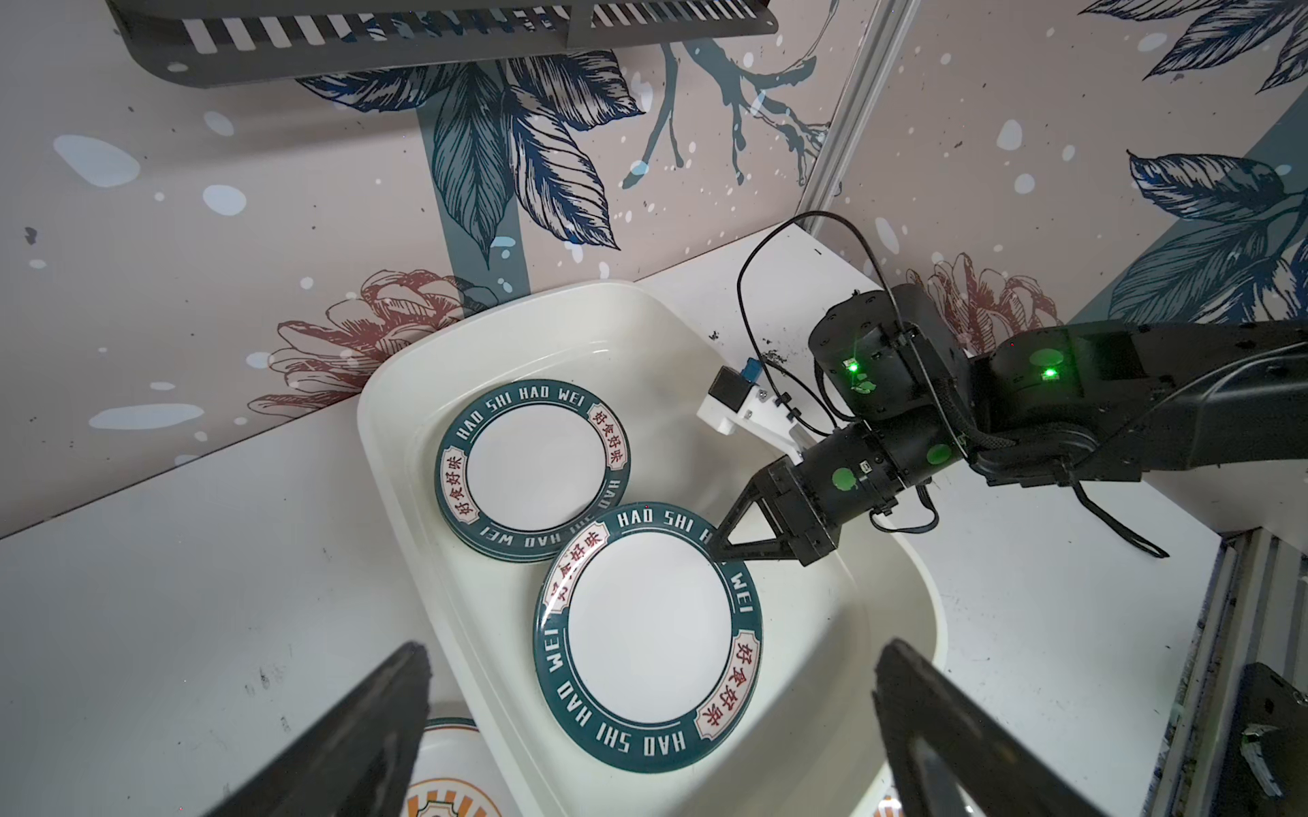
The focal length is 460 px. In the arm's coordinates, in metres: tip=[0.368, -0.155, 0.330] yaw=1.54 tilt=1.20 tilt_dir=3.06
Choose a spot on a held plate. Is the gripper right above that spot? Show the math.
Held plate: at (648, 638)
Spot straight below the gripper: (594, 781)
Offset right in the picture ≈ 0.037 m
Offset up in the picture ≈ 0.089 m
Picture right, in the arm's axes = (cos(yaw), sin(yaw)) = (cos(1.54), sin(1.54)) = (0.031, 1.000)
Picture up, in the arm's axes = (-sin(yaw), cos(yaw)) = (-1.000, 0.031)
Move = offset right × picture right + offset up × picture up = 0.037 × (0.031, 1.000) + 0.089 × (-1.000, 0.031) = (-0.088, 0.040) m
Goal = tip + move = (0.368, -0.155) + (-0.088, 0.040) = (0.280, -0.115) m
Distance to move = √((-0.088)² + 0.040²) = 0.097 m
Lined up (within 0.02 m)? 0.097 ≥ 0.02, so no
